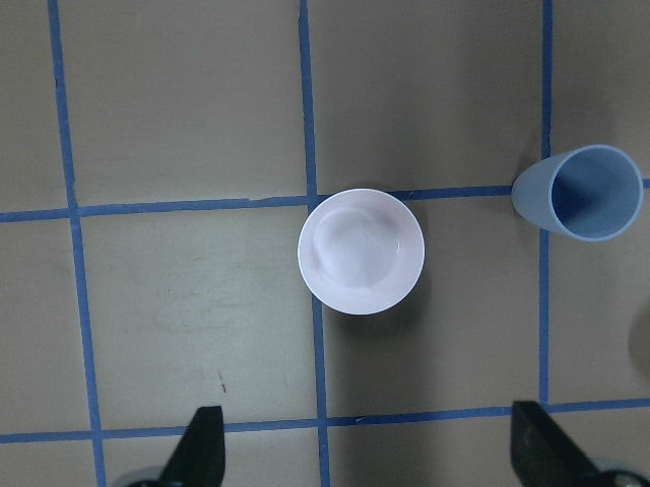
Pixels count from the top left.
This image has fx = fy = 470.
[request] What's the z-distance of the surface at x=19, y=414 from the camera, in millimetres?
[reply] Looks like 494 mm.
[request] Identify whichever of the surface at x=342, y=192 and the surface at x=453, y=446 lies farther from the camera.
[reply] The surface at x=453, y=446 is further.
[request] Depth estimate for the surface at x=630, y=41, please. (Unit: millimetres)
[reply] Roughly 468 mm from the viewpoint.
